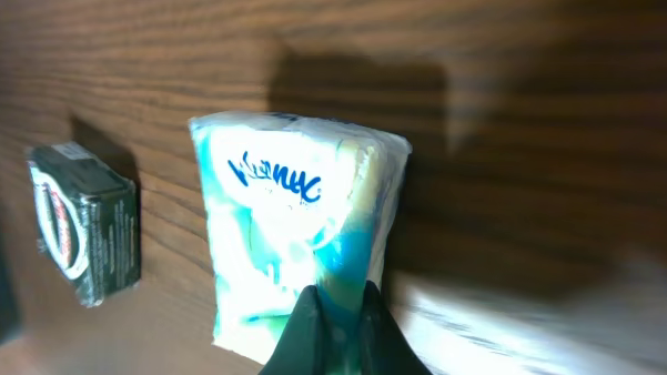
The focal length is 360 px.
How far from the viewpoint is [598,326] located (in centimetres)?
7.9

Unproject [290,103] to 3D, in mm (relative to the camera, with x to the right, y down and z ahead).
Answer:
(-13, -26, 110)

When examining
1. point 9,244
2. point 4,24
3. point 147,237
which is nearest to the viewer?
point 147,237

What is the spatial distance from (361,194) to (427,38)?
0.131 feet

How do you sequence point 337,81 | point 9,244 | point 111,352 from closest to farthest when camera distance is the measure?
point 337,81
point 111,352
point 9,244

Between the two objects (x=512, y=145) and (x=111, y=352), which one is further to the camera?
(x=111, y=352)

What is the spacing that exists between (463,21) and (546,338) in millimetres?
76

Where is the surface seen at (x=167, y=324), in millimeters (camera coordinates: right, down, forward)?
(-89, 73, 192)

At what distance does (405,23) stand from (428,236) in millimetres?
54

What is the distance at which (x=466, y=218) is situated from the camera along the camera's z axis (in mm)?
89

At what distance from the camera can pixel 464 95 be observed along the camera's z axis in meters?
0.082

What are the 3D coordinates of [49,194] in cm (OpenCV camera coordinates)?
(-14.0, 0.4, 17.5)

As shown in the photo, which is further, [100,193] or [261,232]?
[100,193]

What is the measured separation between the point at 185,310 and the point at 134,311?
5.8 cm

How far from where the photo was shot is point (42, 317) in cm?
32.7

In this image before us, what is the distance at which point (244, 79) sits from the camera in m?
0.117

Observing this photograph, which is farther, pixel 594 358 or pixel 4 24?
pixel 4 24

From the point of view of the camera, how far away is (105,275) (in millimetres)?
176

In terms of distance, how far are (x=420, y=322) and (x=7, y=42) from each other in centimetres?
28.4

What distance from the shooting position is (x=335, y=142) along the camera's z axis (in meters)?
0.077

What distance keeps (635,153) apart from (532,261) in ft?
0.099

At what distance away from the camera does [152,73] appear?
0.475 ft

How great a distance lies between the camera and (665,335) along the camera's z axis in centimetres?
7.3
